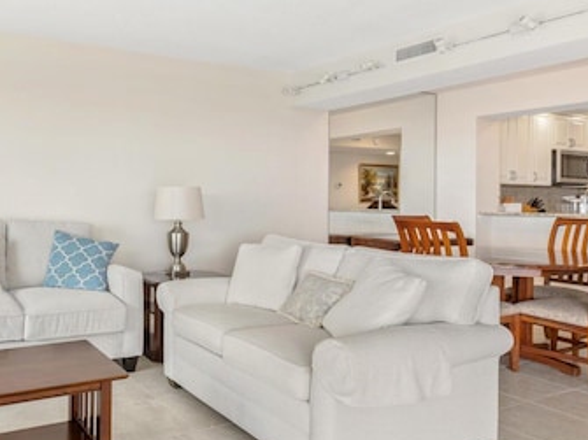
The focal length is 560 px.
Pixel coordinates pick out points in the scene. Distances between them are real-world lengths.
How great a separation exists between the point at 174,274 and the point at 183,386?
1.20 metres

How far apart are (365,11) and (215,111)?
1855 mm

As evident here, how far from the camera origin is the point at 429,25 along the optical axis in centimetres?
407

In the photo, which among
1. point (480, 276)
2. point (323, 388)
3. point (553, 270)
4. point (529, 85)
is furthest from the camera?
point (529, 85)

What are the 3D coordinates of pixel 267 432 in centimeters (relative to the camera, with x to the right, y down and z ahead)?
(-13, 93, 254)

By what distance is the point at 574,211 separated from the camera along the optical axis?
295 inches

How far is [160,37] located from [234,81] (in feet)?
3.81

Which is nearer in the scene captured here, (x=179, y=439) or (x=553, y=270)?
(x=179, y=439)

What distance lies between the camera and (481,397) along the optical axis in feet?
8.84

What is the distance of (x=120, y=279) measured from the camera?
12.3 feet

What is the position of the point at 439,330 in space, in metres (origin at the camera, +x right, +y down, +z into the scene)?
(0.60, 0.47, 2.55)

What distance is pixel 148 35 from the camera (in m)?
4.12

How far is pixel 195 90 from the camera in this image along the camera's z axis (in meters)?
4.99

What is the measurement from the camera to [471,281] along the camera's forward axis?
271 cm

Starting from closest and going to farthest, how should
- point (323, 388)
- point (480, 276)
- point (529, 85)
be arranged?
point (323, 388) → point (480, 276) → point (529, 85)

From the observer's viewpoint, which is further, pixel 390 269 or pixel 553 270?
pixel 553 270

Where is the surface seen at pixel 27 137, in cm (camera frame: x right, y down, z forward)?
(-206, -63, 408)

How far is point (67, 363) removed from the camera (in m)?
2.34

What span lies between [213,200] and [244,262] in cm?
163

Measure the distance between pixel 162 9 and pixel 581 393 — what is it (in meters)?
3.54

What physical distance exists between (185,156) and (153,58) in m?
0.90

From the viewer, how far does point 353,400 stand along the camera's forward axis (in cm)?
215

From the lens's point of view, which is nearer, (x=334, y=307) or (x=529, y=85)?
(x=334, y=307)
